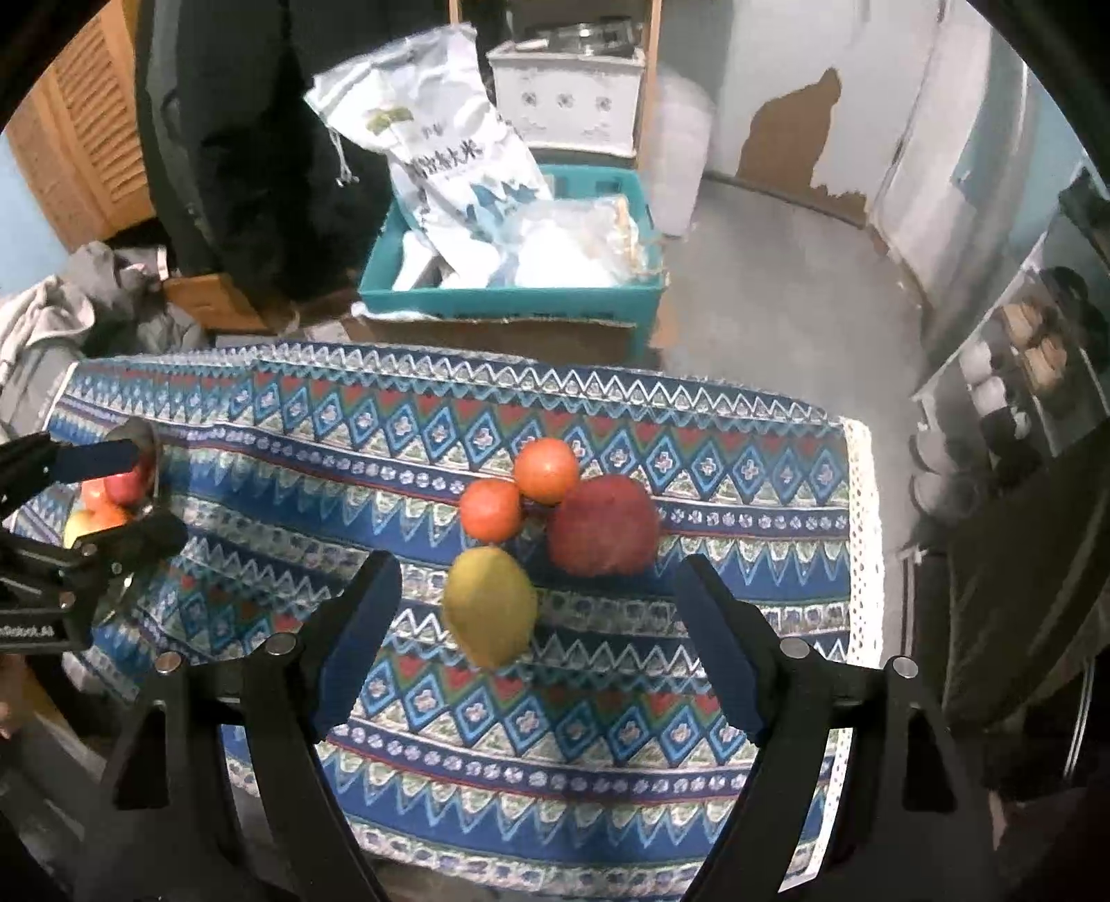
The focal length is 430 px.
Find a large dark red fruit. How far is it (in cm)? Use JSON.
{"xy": [603, 531], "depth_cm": 24.7}
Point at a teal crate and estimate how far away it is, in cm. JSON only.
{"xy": [633, 305], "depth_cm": 45.0}
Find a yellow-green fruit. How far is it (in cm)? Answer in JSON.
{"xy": [487, 593], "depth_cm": 23.9}
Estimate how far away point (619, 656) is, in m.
0.272
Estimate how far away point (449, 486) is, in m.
0.331
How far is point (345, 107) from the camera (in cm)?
32.7
